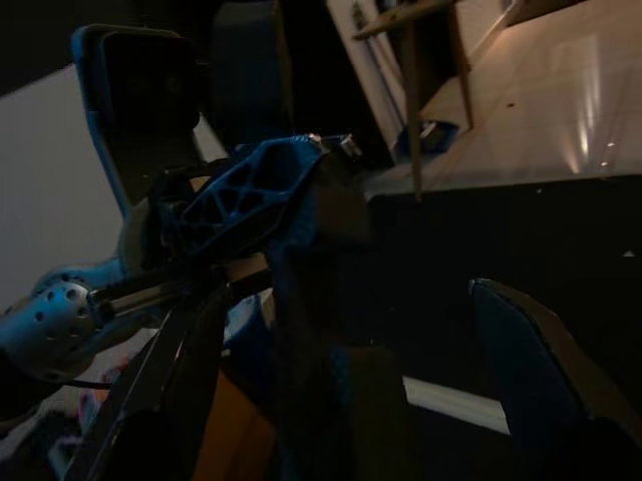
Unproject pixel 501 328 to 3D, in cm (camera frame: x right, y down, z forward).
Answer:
(4.1, 2.1, 9.1)

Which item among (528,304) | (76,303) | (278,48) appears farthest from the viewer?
(76,303)

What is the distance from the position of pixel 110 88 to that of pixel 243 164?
90 millimetres

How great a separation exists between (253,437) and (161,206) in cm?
87.6

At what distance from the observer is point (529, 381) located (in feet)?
0.254

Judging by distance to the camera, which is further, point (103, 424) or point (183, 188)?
point (183, 188)

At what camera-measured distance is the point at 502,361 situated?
8.9 cm

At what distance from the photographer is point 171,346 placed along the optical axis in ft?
0.253

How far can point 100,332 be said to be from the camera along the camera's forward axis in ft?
0.694

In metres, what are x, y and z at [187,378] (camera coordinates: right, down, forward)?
(-0.025, 0.027, 0.076)

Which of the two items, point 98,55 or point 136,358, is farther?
point 98,55

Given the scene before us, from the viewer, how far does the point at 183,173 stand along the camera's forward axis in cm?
15.3

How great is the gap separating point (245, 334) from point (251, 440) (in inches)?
9.04

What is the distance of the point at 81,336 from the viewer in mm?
217

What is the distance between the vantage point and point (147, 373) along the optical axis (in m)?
0.072

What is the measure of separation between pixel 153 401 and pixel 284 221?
53 millimetres

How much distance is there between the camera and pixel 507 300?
0.093 m

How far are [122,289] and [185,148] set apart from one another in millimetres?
84

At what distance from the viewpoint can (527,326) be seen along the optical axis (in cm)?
8.2

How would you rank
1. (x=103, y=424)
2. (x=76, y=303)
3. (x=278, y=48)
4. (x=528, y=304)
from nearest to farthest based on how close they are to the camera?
(x=103, y=424) < (x=528, y=304) < (x=278, y=48) < (x=76, y=303)

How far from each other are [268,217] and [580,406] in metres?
0.077

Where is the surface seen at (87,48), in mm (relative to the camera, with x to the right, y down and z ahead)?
(-90, -72, 159)

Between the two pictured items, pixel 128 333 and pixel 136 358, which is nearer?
pixel 136 358
